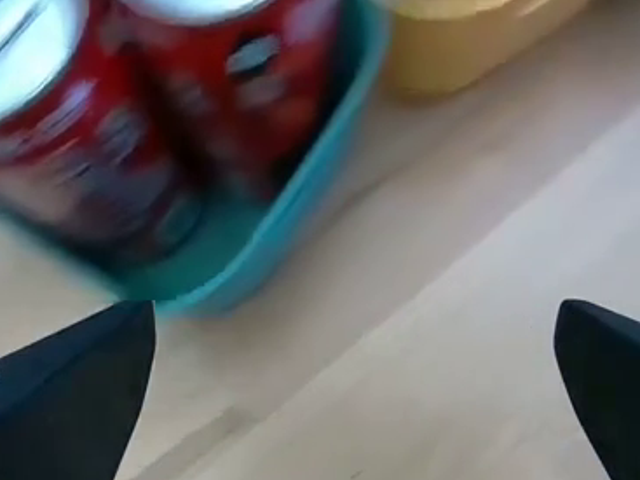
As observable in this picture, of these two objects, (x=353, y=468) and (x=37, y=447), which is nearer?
(x=37, y=447)

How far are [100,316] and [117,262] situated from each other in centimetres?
14.8

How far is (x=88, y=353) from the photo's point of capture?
8.1 cm

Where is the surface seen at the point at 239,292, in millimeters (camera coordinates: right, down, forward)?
(-32, 20, 219)

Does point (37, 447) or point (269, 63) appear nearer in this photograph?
point (37, 447)

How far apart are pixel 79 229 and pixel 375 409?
134 mm

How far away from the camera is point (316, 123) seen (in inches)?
7.81

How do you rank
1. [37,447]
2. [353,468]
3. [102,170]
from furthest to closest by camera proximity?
[353,468] → [102,170] → [37,447]

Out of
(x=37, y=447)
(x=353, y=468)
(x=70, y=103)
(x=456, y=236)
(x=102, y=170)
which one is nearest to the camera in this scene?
(x=37, y=447)

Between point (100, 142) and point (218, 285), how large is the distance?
0.176 ft

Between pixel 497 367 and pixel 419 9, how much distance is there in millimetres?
143

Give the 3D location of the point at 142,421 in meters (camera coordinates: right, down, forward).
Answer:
(-0.075, 0.076, 0.233)

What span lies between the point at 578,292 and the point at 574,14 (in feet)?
0.460

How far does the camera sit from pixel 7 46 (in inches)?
5.51

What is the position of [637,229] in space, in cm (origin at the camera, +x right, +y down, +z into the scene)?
(13.5, -0.5, 24.8)

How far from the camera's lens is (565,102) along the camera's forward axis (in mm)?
268

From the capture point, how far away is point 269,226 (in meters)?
0.170

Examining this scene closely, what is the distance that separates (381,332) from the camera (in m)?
0.240

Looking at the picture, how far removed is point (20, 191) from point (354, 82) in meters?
0.112

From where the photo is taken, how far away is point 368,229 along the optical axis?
0.253 metres

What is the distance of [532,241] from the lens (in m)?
0.249

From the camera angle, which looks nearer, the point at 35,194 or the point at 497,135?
the point at 35,194

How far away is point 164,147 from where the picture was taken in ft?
0.626
